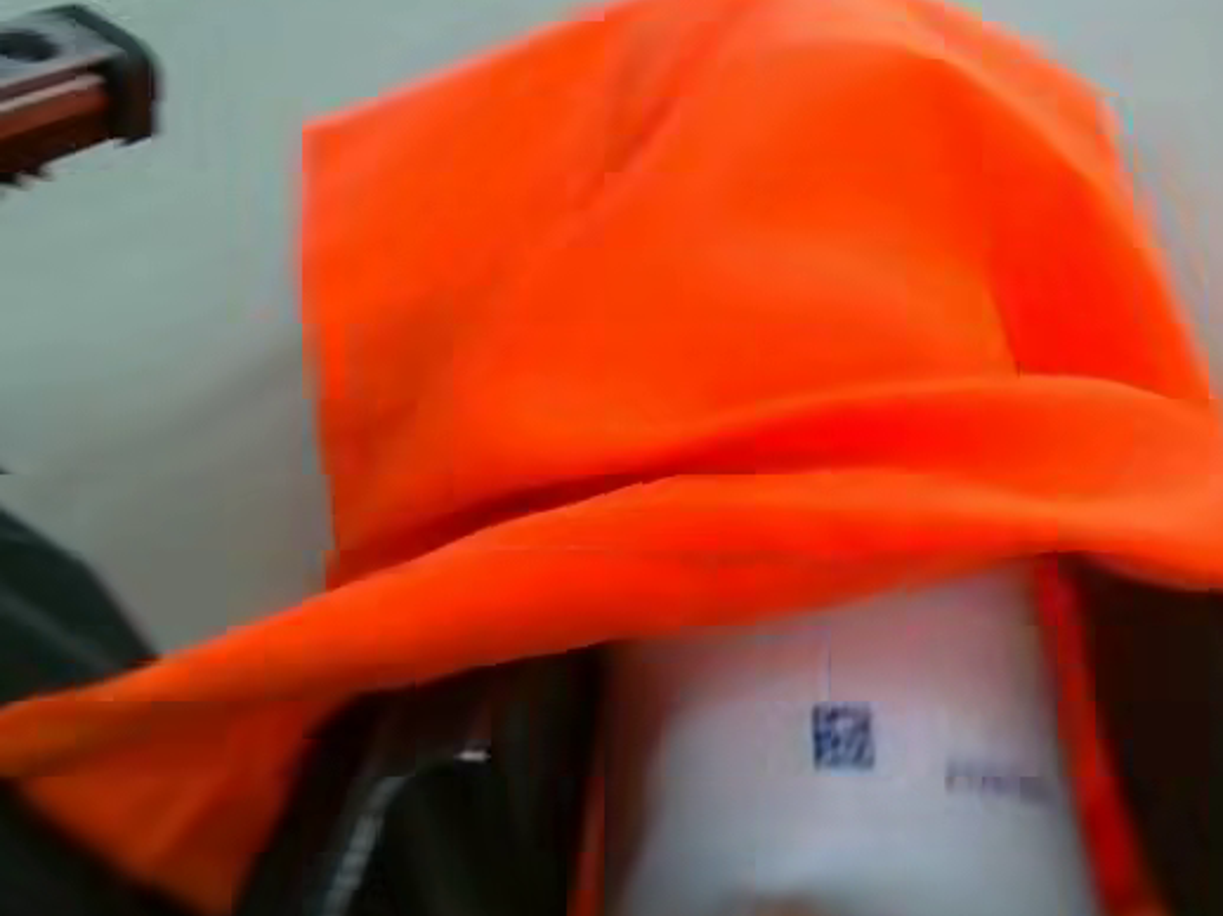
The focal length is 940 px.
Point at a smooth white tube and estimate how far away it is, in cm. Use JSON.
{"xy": [841, 801], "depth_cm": 6.2}
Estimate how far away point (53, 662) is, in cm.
6.9
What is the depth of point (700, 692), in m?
0.067
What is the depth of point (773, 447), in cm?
7.0
